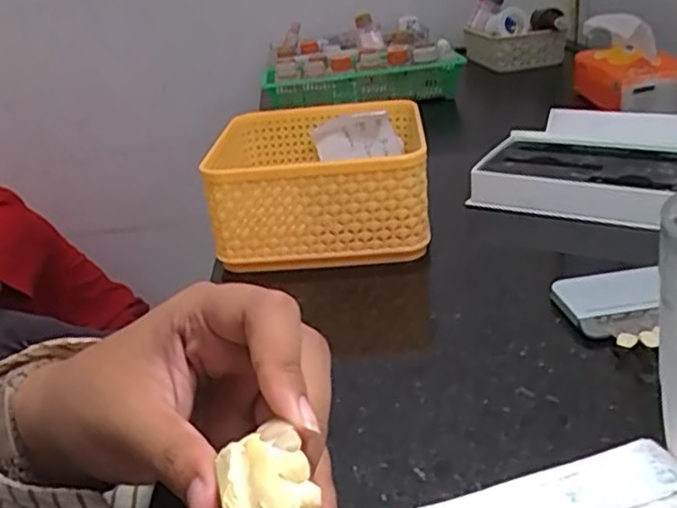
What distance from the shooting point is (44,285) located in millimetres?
1165

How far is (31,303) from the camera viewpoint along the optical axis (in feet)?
3.72

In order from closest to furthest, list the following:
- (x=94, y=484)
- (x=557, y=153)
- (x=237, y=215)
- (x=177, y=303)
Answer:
(x=177, y=303) → (x=94, y=484) → (x=237, y=215) → (x=557, y=153)

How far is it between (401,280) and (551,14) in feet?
2.84

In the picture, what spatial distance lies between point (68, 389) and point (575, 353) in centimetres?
21.0

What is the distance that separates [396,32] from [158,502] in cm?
108.1

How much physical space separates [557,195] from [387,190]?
0.392ft

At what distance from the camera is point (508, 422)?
270 mm

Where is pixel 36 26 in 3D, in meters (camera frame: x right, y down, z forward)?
(-0.679, -0.511, 1.553)

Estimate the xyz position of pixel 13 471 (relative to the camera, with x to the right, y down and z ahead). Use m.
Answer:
(-0.128, 0.086, 0.272)

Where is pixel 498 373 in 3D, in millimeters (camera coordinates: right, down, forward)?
(69, 52, 298)

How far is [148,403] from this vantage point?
217mm

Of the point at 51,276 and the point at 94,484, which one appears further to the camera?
the point at 51,276

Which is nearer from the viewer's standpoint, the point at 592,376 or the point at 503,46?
the point at 592,376

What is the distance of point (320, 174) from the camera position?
379 mm

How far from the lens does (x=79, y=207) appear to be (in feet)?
5.35

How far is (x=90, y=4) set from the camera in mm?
1497

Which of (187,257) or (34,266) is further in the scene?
(187,257)

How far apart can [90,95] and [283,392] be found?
60.39 inches

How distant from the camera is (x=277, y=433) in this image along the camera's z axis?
183mm

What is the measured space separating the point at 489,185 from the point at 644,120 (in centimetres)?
20.0

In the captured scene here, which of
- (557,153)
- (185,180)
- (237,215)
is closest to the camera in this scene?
(237,215)

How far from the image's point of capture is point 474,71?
128.7 cm
